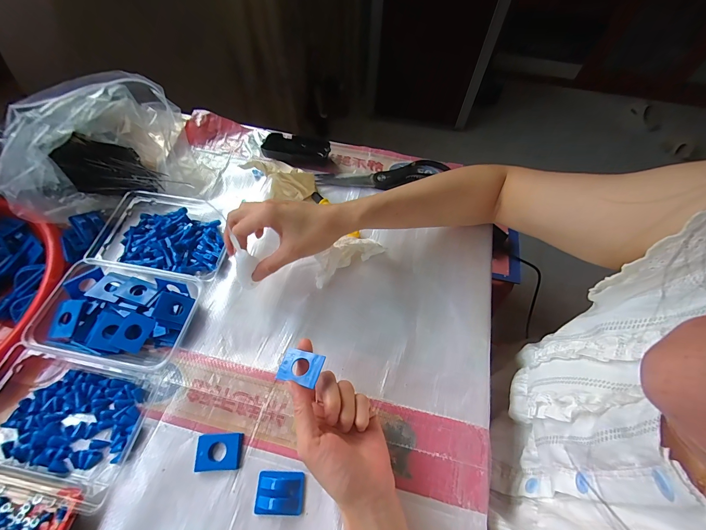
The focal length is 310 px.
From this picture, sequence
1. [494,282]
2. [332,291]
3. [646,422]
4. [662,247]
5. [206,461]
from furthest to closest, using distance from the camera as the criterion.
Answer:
1. [494,282]
2. [332,291]
3. [206,461]
4. [662,247]
5. [646,422]

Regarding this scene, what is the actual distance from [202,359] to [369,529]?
0.24 meters

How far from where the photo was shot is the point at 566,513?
275 millimetres

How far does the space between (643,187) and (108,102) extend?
66.0 centimetres

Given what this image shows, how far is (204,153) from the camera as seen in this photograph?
536 millimetres

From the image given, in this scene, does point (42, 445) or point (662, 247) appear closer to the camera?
point (662, 247)

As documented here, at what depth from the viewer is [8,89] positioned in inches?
20.51

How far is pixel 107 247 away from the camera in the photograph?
16.36 inches

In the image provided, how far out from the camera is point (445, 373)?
1.178 feet

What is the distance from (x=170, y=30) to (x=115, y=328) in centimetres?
116.7

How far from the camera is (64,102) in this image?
16.73 inches

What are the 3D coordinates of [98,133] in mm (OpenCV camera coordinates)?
(-393, -204, 478)

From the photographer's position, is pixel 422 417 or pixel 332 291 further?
pixel 332 291

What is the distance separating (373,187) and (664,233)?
0.35m

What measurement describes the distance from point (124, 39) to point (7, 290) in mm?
1022

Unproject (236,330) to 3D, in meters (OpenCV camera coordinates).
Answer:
(-0.143, 0.080, 0.381)

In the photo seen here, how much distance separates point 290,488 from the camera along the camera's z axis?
295 millimetres

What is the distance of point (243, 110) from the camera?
4.457ft

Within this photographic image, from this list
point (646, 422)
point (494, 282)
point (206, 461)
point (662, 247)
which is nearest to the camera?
point (646, 422)

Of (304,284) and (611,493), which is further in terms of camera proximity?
(304,284)

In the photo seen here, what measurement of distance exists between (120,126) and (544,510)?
28.77 inches

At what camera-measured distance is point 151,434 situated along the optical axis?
32.5cm

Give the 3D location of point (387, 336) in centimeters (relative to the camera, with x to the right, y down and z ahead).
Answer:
(4.3, 8.9, 38.3)
